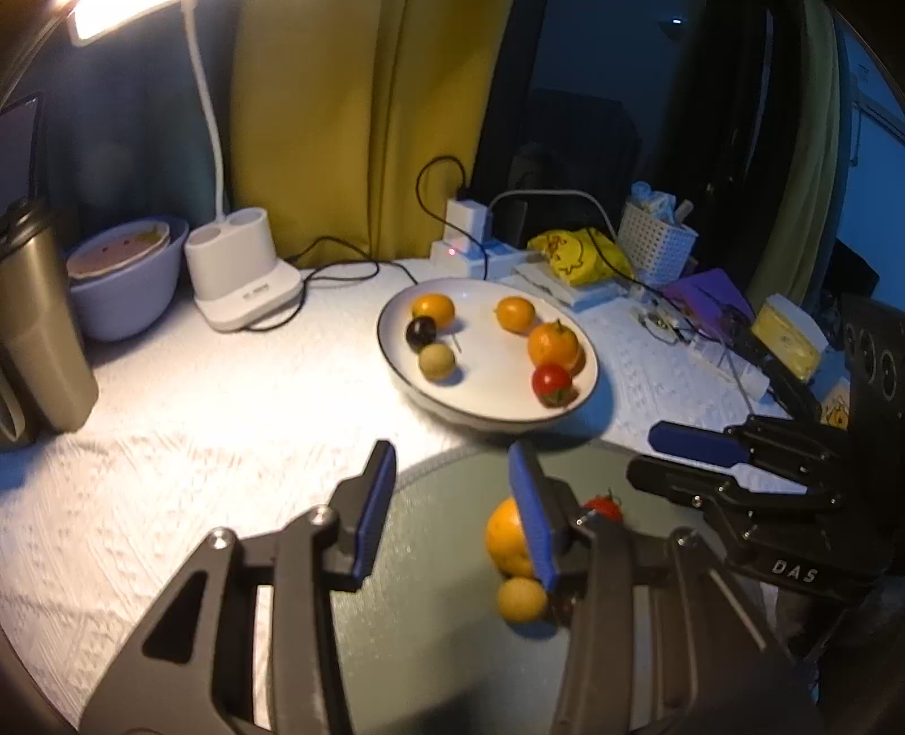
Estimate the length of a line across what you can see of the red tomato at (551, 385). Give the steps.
Real size: about 2.9 cm
Edge pixels: (532, 387), (572, 383)
Apparent size = sqrt((572 - 532)^2 + (387 - 383)^2) = 40 px
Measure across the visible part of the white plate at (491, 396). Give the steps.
Real size: about 17.1 cm
Edge pixels: (377, 325), (595, 387)
Apparent size = sqrt((595 - 377)^2 + (387 - 325)^2) = 227 px
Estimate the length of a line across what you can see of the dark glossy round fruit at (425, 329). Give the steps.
Real size: about 2.7 cm
Edge pixels: (407, 342), (436, 322)
Apparent size = sqrt((436 - 407)^2 + (342 - 322)^2) = 35 px
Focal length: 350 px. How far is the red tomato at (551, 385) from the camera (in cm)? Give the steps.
Depth = focal length * real size / apparent size = 350 * 2.9 / 40 = 25.4 cm
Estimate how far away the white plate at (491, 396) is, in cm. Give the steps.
Depth = focal length * real size / apparent size = 350 * 17.1 / 227 = 26.4 cm
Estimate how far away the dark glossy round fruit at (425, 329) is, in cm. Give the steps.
Depth = focal length * real size / apparent size = 350 * 2.7 / 35 = 27.0 cm
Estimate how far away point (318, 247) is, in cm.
36.5
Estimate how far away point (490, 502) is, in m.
0.187
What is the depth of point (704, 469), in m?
0.116
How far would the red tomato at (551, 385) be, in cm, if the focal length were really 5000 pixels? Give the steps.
Depth = focal length * real size / apparent size = 5000 * 2.9 / 40 = 362.5 cm
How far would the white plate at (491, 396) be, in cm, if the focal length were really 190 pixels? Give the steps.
Depth = focal length * real size / apparent size = 190 * 17.1 / 227 = 14.3 cm
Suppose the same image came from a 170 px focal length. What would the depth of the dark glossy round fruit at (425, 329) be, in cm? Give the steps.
Depth = focal length * real size / apparent size = 170 * 2.7 / 35 = 13.1 cm
